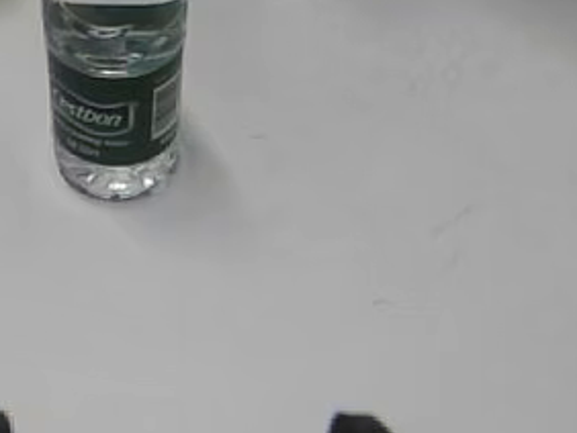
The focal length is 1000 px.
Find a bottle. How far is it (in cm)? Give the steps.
Pixel: (115, 47)
Opposite edges: (43, 2), (187, 2)
Apparent size = 187 - 43 = 144 px
Real size ≈ 5.4 cm
Depth = focal length × real size / apparent size = 1000 × 5.4 / 144 = 37.5 cm
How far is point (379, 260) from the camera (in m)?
0.44
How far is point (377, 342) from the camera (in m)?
0.41
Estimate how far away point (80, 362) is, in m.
0.40
